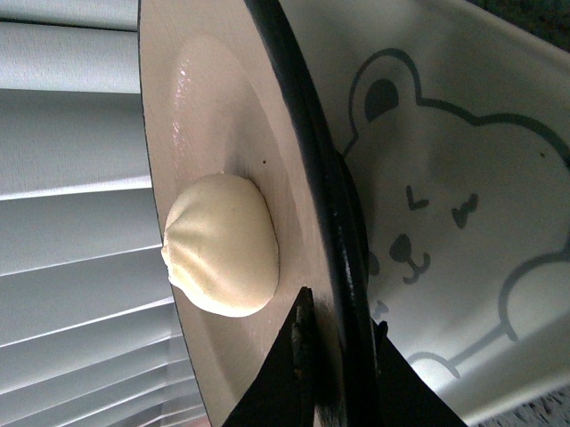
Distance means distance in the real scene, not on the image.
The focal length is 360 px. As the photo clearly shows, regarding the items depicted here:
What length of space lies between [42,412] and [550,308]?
89.9 centimetres

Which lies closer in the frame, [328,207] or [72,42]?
[328,207]

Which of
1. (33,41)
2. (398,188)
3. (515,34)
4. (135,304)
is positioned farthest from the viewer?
(135,304)

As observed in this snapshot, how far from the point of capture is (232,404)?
0.652ft

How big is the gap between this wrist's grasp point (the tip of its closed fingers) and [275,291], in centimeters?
5.4

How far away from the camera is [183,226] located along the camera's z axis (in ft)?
0.45

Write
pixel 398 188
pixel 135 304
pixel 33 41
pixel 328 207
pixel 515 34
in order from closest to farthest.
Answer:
1. pixel 328 207
2. pixel 515 34
3. pixel 398 188
4. pixel 33 41
5. pixel 135 304

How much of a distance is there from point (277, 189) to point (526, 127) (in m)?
0.08

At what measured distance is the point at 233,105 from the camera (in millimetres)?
149

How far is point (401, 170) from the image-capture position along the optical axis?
116 millimetres

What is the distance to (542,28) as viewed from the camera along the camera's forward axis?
7.6 cm

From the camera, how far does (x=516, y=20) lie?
80 millimetres

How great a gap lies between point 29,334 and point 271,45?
0.58m

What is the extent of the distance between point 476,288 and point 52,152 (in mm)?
347

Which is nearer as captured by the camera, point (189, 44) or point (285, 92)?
point (285, 92)

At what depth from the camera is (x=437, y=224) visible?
0.346 ft

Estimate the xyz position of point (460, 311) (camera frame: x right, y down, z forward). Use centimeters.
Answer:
(5.0, 2.7, 10.1)

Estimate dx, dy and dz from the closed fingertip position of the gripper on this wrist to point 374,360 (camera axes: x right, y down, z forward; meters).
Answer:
(0.008, 0.003, -0.038)

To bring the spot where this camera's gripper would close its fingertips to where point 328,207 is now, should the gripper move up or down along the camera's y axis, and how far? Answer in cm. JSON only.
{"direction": "up", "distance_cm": 2.4}

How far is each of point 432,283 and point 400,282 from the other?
1.4 centimetres

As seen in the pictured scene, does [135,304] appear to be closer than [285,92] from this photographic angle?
No

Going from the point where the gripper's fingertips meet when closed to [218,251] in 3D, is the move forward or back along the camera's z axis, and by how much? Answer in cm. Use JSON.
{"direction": "forward", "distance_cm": 3.3}

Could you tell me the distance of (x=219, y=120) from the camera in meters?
0.17

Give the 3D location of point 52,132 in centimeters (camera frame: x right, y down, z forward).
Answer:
(-20.5, -7.5, 31.0)

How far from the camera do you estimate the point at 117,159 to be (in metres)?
0.34

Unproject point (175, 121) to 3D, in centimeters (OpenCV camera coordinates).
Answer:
(-6.5, -5.8, 21.1)

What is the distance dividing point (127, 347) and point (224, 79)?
0.65 meters
